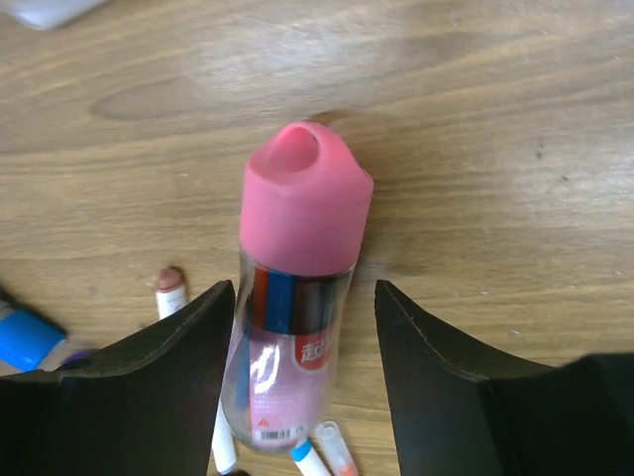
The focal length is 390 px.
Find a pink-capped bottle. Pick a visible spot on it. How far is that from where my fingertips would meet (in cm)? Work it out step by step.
Where the fingertips would meet: pixel (303, 291), depth ≈ 14.9 cm
Pink-capped bottle: pixel (307, 193), depth ≈ 11.4 cm
Ahead = object depth - fingertip depth = 11.4 - 14.9 = -3.5 cm
Right of the fingertips ≈ 0.3 cm
Down from the fingertips ≈ -3.3 cm
Straight-line distance = sqrt(ahead^2 + right^2 + down^2) = sqrt((-3.5)^2 + 0.3^2 + (-3.3)^2) = 4.8 cm
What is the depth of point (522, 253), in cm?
14.4
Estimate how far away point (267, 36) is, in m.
0.131
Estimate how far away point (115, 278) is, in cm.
20.5
